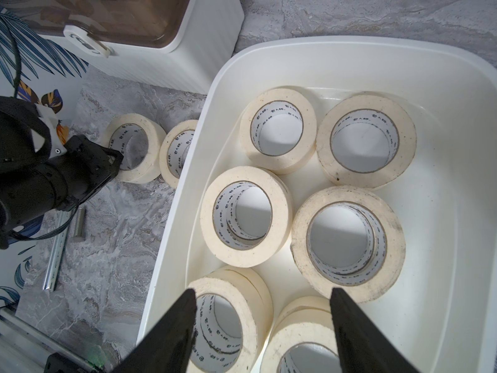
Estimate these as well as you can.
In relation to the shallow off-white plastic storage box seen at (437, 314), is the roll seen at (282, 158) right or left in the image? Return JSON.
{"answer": "left"}
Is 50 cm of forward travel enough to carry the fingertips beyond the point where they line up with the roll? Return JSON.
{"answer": true}
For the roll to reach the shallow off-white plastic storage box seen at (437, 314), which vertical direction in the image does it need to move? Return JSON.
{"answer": "down"}
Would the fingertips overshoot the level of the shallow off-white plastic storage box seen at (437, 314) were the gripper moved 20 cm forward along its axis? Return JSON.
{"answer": true}
